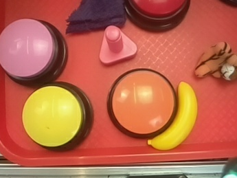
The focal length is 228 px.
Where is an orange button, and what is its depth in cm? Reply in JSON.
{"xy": [143, 101], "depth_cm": 25.8}
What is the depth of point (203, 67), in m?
0.28
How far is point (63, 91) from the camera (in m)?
0.26
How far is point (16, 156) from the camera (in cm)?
27.8
